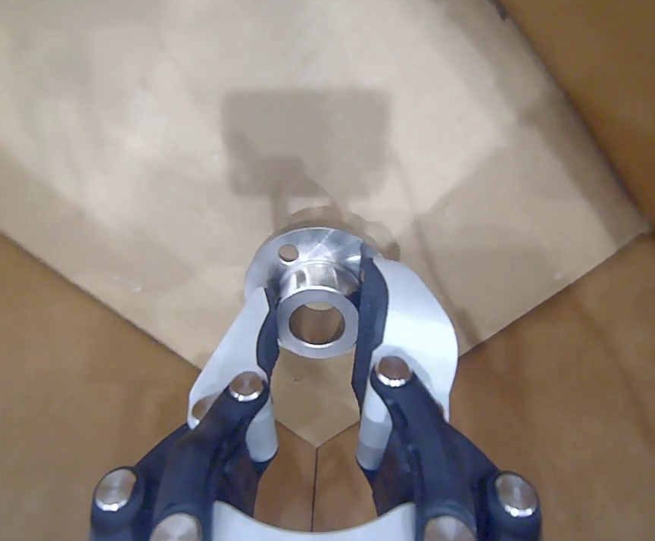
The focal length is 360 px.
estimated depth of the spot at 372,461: 87 millimeters
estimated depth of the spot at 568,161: 146 millimeters
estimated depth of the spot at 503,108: 139 millimeters
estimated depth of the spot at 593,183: 149 millimeters
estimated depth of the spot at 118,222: 170 millimeters
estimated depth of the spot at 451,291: 176 millimeters
